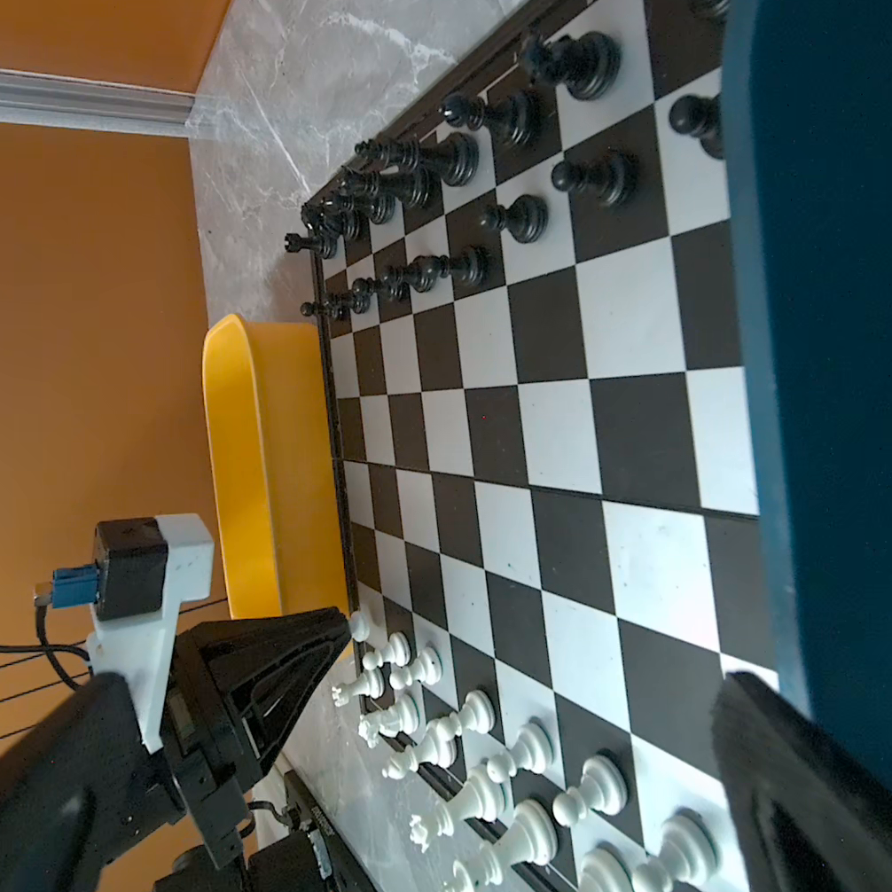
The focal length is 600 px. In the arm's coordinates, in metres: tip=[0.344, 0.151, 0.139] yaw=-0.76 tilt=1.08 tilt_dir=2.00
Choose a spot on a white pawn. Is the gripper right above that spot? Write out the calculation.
White pawn: pixel (684, 860)
Where the gripper would land: (779, 549)
Offset right in the picture ≈ -0.016 m
Offset up in the picture ≈ -0.091 m
Picture right, in the arm's axes = (cos(yaw), sin(yaw)) = (cos(-0.76), sin(-0.76)) = (0.725, -0.689)
Picture up, in the arm's axes = (-sin(yaw), cos(yaw)) = (0.689, 0.725)
Move = offset right × picture right + offset up × picture up = -0.016 × (0.725, -0.689) + (-0.091) × (0.689, 0.725) = (-0.074, -0.055) m
Goal = tip + move = (0.344, 0.151) + (-0.074, -0.055) = (0.270, 0.096) m
Length of the move = √((-0.074)² + (-0.055)²) = 0.092 m
Lined up (within 0.02 m)? 0.092 ≥ 0.02, so no
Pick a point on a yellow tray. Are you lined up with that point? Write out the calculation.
Yellow tray: pixel (265, 406)
Where the gripper would land: (779, 549)
Offset right in the picture ≈ -0.292 m
Offset up in the picture ≈ -0.014 m (measured in the arm's xy plane; from this camera angle, the point appears above the landing spot)
Picture right, in the arm's axes = (cos(yaw), sin(yaw)) = (cos(-0.76), sin(-0.76)) = (0.725, -0.689)
Picture up, in the arm's axes = (-sin(yaw), cos(yaw)) = (0.689, 0.725)
Move = offset right × picture right + offset up × picture up = -0.292 × (0.725, -0.689) + (-0.014) × (0.689, 0.725) = (-0.221, 0.191) m
Goal = tip + move = (0.344, 0.151) + (-0.221, 0.191) = (0.123, 0.342) m
Length of the move = √((-0.221)² + 0.191²) = 0.292 m
Lined up (within 0.02 m)? 0.292 ≥ 0.02, so no
